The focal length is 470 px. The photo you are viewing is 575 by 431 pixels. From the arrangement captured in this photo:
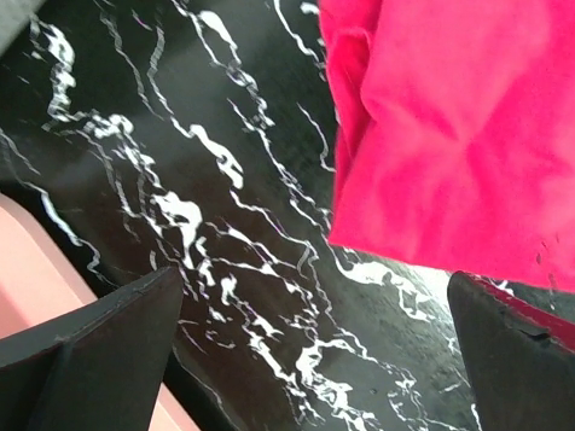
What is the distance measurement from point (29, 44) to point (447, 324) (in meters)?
0.359

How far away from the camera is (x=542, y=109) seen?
0.749ft

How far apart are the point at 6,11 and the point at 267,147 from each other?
0.633 ft

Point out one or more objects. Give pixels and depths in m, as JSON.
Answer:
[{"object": "crimson t-shirt", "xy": [512, 109], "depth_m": 0.235}]

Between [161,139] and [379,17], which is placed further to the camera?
[161,139]

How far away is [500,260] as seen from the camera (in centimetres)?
25.2

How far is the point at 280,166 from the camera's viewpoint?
0.313 metres

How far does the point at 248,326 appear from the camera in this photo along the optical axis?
345 millimetres

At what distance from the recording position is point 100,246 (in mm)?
374

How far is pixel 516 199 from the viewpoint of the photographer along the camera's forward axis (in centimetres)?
24.2

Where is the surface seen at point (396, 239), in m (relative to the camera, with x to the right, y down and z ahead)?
(0.065, 0.014, 0.276)

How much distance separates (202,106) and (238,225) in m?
0.084

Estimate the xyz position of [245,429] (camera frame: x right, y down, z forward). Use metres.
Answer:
(-0.032, 0.165, 0.363)

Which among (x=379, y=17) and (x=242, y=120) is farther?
(x=242, y=120)

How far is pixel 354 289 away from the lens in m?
0.312

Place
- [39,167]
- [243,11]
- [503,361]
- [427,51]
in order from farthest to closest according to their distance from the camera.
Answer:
[39,167], [243,11], [427,51], [503,361]

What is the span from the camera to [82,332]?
3.70 inches

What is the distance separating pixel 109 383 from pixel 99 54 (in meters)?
0.298
